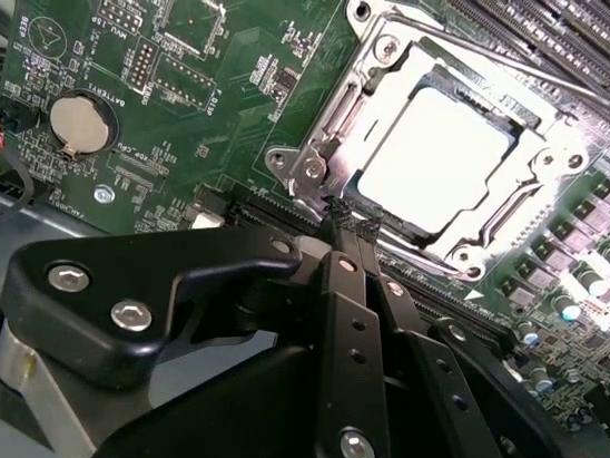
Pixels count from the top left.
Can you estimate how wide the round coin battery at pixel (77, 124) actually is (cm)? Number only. 2.3
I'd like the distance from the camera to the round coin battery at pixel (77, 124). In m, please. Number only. 0.152
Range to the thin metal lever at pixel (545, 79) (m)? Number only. 0.146
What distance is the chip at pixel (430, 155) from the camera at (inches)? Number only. 6.0
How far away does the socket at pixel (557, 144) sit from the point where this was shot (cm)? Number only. 15.5
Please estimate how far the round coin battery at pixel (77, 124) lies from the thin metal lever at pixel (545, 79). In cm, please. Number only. 16.0
